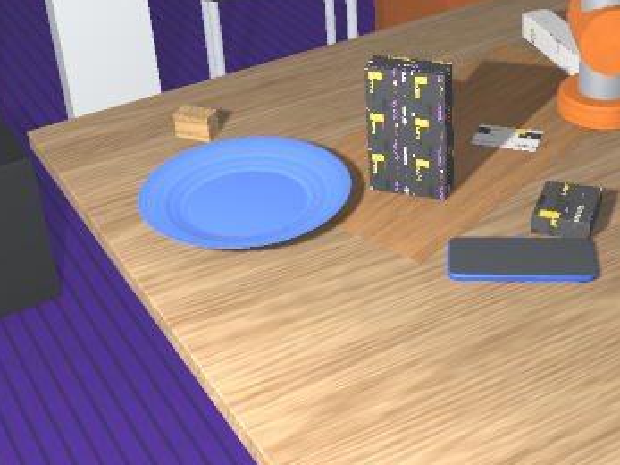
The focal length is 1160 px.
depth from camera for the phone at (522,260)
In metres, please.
1.29
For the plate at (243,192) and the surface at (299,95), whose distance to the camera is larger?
surface at (299,95)
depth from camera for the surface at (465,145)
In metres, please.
1.53
